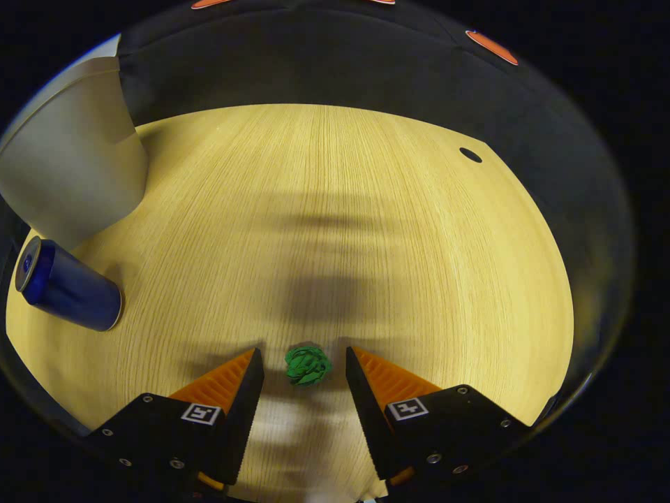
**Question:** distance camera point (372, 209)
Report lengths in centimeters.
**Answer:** about 20.3 centimeters

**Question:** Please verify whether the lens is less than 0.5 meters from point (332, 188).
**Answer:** yes

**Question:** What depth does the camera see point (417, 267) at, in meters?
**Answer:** about 0.176 meters

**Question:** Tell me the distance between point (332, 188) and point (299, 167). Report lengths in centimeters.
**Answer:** about 5.0 centimeters

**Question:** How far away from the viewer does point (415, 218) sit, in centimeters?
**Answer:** about 20.6 centimeters

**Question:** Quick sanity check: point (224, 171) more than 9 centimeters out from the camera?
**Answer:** yes

